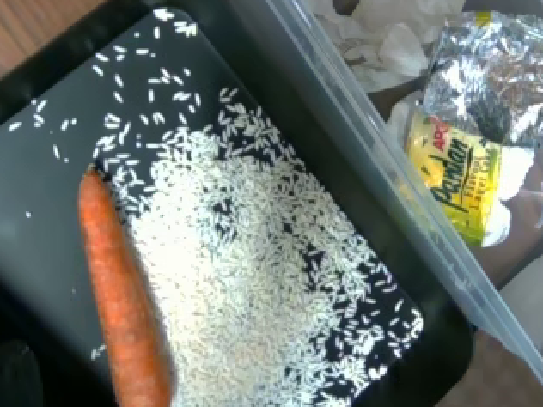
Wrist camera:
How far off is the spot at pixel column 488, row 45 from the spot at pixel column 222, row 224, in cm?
Approximately 16.6 cm
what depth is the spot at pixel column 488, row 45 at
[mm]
Approximately 267 mm
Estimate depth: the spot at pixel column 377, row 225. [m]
Approximately 0.326 m
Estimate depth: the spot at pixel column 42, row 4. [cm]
Approximately 27.6 cm
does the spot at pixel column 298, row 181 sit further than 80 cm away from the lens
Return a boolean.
False
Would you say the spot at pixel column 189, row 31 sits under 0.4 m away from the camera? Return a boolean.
True
